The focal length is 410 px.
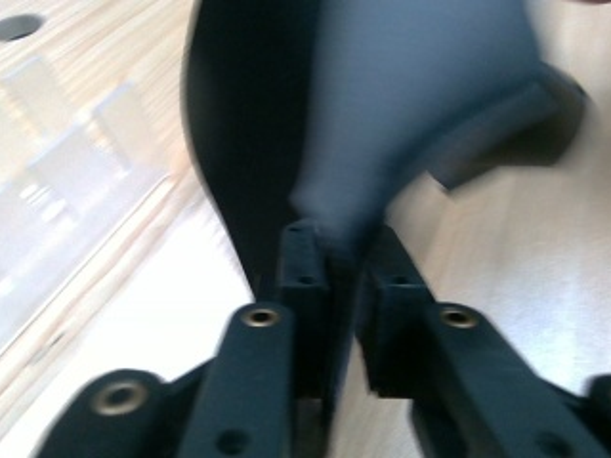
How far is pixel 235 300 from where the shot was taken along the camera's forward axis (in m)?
0.202

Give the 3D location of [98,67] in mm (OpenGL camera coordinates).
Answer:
(-170, 132, -332)

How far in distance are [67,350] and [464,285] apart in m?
0.191

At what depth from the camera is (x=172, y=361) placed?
0.184 m

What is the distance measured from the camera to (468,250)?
0.214 metres

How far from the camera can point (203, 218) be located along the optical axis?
23.3 centimetres

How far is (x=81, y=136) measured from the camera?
183mm

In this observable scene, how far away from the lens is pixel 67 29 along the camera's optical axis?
370 millimetres

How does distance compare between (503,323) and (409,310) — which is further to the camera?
(503,323)

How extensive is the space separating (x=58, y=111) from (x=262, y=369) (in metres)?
0.243

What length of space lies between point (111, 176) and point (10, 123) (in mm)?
65

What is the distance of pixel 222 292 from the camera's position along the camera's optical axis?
0.671ft

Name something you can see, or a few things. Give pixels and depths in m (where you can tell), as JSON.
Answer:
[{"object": "band", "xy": [367, 144]}, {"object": "rack", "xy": [14, 182], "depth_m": 0.162}]

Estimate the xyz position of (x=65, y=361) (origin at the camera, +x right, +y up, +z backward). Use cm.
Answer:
(-11.0, -6.1, -18.5)

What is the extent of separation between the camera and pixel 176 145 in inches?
10.64

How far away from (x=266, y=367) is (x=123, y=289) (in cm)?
17.3

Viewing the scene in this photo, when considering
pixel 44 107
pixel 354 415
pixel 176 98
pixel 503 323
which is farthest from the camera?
pixel 176 98

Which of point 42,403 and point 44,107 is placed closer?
point 42,403
